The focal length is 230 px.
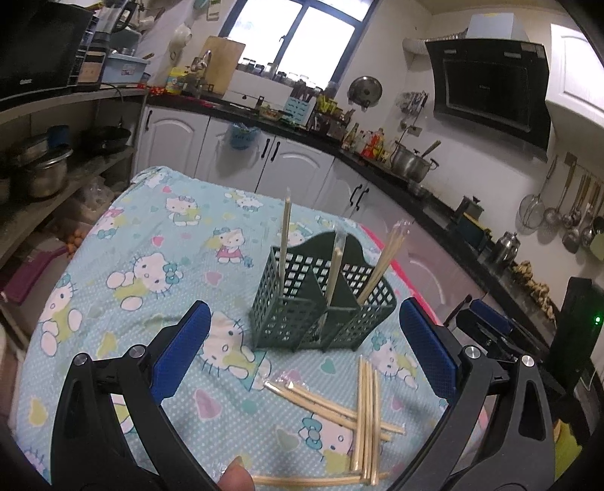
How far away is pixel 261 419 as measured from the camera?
0.199 m

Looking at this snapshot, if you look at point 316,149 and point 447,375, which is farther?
point 316,149

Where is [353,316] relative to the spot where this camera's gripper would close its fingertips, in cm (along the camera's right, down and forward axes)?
(6.7, 6.2, 15.2)

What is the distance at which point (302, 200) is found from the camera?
1546 millimetres

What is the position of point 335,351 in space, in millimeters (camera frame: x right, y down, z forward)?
(51, 169, 327)

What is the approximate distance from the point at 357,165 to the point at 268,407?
117.2cm

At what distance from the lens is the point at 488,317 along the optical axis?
0.186 m

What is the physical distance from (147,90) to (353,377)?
1.497 m

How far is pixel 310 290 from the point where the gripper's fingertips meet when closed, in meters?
0.170

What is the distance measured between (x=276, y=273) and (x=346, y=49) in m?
2.169

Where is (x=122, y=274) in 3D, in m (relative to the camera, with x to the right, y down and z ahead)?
(-0.268, 0.050, 0.270)

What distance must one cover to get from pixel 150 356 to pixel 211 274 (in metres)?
0.312

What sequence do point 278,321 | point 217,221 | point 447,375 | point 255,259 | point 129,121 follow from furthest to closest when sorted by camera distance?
point 129,121 → point 217,221 → point 255,259 → point 278,321 → point 447,375

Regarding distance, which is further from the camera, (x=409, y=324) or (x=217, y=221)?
(x=217, y=221)

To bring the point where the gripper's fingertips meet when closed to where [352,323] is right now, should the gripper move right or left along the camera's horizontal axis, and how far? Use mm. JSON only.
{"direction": "right", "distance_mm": 70}

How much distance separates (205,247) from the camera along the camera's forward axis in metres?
0.407

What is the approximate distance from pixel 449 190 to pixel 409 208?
66.0cm

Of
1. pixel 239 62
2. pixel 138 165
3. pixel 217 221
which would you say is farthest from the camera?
pixel 239 62

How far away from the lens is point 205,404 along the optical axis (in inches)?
7.40

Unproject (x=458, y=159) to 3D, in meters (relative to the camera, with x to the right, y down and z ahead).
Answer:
(0.971, -0.503, 1.133)

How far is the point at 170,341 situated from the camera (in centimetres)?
7.3

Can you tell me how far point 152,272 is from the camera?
30.4cm

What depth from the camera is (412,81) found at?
153.4cm

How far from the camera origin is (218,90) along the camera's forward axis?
1.415 metres

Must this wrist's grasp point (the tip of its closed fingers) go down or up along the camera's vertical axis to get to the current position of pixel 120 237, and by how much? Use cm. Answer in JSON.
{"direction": "up", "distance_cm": 4.1}

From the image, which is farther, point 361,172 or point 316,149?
point 316,149

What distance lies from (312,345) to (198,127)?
4.216 feet
